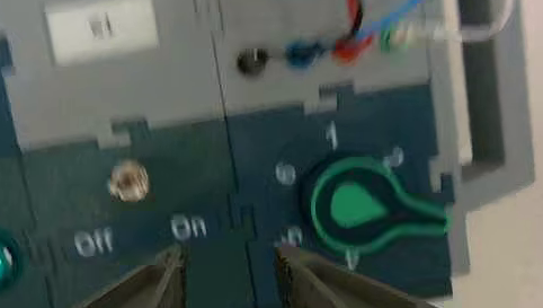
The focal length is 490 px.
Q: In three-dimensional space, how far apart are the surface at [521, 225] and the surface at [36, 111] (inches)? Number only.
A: 12.6
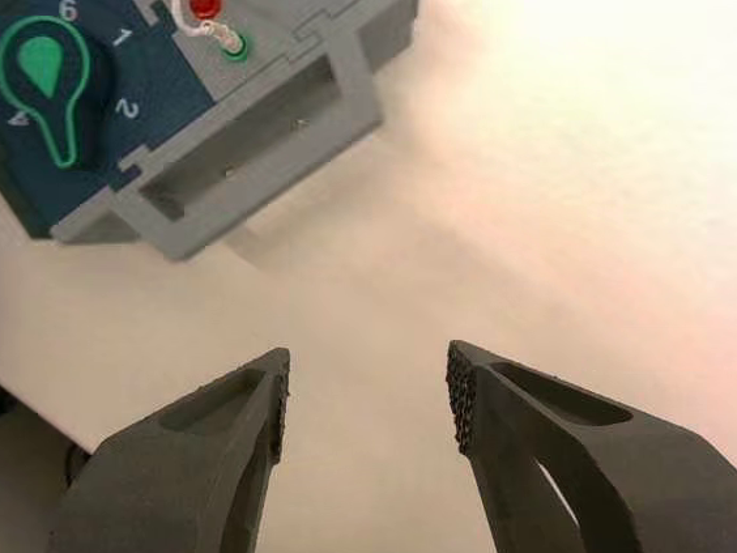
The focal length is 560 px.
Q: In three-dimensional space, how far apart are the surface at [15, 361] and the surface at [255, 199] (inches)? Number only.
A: 9.0
